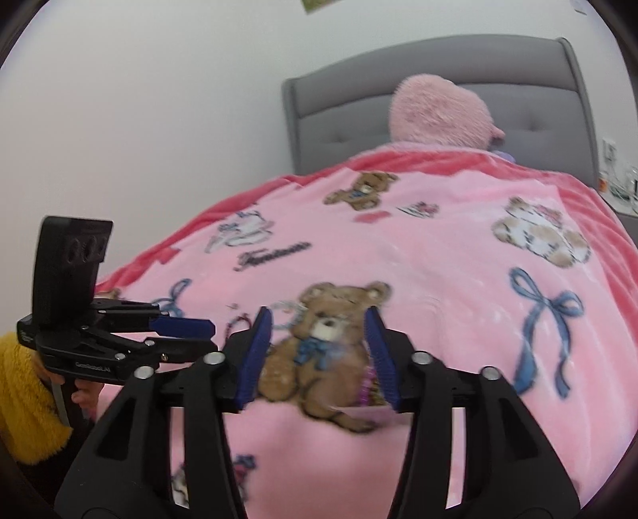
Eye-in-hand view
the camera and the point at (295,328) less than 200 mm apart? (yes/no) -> no
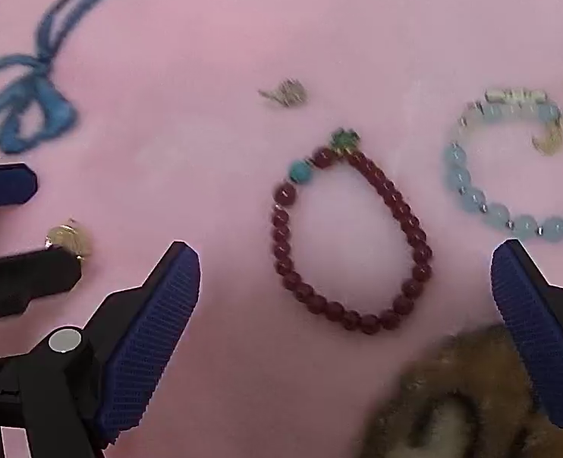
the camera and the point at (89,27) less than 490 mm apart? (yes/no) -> yes
